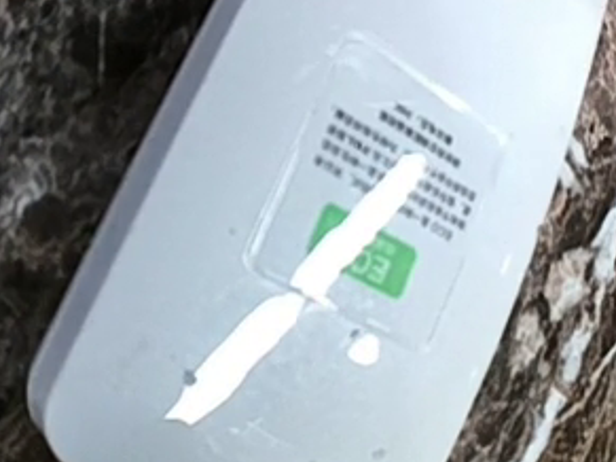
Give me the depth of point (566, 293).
I'd estimate 130 mm.
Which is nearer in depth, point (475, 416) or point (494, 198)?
Looks like point (494, 198).
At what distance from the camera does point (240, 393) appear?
80 mm or so.
